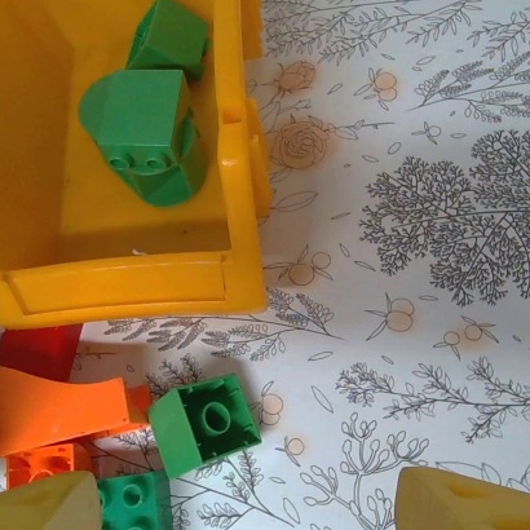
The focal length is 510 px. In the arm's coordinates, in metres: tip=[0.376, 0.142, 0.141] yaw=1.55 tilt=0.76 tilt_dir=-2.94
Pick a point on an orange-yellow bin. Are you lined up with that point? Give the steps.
Orange-yellow bin: pixel (20, 120)
Going straight down, the gripper lands at: (305, 471)
Gap right in the image ~ -0.119 m
Gap up in the image ~ 0.156 m
Image right, in the arm's axes = (cos(yaw), sin(yaw)) = (cos(1.55), sin(1.55)) = (0.021, 1.000)
Image up, in the arm's axes = (-sin(yaw), cos(yaw)) = (-1.000, 0.021)
Move = gap right * image right + gap up * image up = -0.119 * (0.021, 1.000) + 0.156 * (-1.000, 0.021) = (-0.158, -0.116) m
New position = tip + move = (0.376, 0.142) + (-0.158, -0.116) = (0.218, 0.026) m
Length of the move = sqrt((-0.158)**2 + (-0.116)**2) = 0.196 m
Lined up (within 0.02 m)? 0.196 >= 0.02, so no
